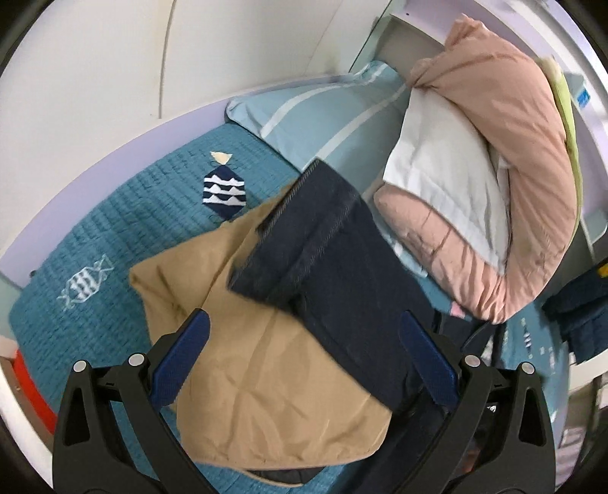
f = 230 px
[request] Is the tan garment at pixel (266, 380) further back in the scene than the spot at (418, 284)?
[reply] No.
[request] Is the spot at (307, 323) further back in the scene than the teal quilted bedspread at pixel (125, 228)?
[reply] No.
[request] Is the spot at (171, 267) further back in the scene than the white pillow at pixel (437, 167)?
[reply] No.
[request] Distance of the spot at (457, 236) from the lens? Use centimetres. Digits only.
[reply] 33.9
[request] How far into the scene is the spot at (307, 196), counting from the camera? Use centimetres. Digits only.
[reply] 16.8
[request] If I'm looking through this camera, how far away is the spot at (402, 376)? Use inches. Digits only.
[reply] 9.0
